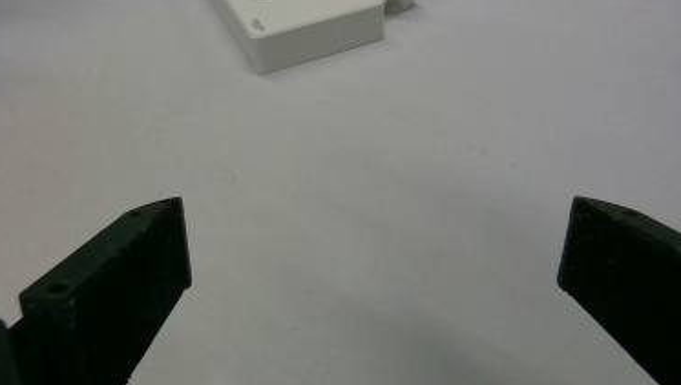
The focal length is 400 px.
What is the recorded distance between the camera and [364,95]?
0.22 m

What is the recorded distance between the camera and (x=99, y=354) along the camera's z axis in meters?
0.06

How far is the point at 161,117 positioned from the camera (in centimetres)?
21.1

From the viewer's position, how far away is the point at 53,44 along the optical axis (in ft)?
0.88

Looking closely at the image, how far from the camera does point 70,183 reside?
0.18 metres

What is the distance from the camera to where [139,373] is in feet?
0.42

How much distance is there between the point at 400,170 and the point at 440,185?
0.02 m

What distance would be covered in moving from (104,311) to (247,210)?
0.11m

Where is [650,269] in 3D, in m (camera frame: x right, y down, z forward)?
(0.056, 0.014, 0.071)

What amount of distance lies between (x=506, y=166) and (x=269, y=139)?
113mm

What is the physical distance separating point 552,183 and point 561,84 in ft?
0.25

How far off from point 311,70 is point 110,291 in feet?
0.63

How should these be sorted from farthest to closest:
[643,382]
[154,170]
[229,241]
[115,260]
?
1. [154,170]
2. [229,241]
3. [643,382]
4. [115,260]

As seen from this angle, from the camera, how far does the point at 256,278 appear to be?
0.487 ft

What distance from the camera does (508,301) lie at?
14.0cm

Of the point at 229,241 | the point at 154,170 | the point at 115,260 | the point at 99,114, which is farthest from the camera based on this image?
the point at 99,114

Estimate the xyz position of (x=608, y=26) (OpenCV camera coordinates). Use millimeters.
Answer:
(175, -109, 257)

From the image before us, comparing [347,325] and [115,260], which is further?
[347,325]

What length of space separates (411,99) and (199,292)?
5.62 inches

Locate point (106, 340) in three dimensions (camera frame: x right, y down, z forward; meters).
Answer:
(-0.038, 0.024, 0.064)

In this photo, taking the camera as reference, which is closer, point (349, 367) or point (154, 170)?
point (349, 367)

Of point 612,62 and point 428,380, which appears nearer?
point 428,380

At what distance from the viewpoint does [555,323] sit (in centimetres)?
13.4
